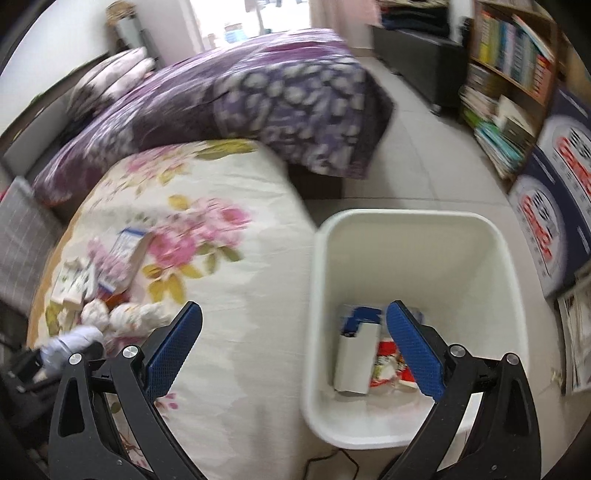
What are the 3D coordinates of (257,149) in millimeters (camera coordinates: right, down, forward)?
(-66, -159, 368)

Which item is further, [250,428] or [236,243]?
[236,243]

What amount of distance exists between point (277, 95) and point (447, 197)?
530mm

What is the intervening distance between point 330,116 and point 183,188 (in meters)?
0.259

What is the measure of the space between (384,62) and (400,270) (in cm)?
197.3

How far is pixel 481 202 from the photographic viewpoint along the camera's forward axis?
1.706 feet

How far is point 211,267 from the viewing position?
0.733 ft

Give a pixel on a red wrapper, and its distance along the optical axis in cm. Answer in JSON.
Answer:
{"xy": [388, 362], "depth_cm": 31.8}

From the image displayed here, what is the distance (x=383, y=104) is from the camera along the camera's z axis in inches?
14.48

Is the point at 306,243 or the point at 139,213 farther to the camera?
the point at 139,213

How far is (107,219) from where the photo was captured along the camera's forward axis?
303mm

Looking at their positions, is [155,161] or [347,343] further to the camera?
[155,161]

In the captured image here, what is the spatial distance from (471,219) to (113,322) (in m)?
0.411

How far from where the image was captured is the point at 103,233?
0.960 feet

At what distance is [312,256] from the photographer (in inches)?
8.47

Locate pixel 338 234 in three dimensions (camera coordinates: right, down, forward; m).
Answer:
(0.044, -0.007, 0.232)

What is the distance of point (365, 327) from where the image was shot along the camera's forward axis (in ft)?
1.098

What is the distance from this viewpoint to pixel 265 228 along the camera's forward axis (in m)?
0.246

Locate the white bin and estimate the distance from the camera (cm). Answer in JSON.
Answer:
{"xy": [414, 236], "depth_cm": 23.6}
